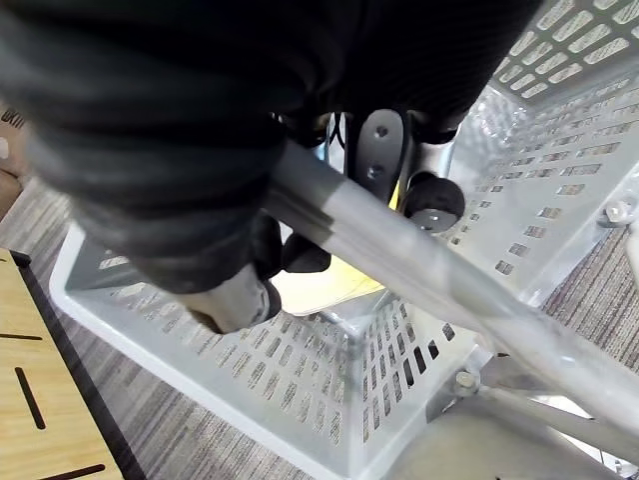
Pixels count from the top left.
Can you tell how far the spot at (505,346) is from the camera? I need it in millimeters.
roughly 83 mm
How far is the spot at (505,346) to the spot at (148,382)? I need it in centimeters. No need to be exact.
roughly 90 cm
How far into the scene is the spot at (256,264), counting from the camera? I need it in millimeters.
roughly 96 mm
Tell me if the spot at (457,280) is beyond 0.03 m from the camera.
yes
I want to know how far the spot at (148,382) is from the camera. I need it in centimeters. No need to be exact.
roughly 78 cm
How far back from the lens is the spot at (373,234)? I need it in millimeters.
roughly 74 mm
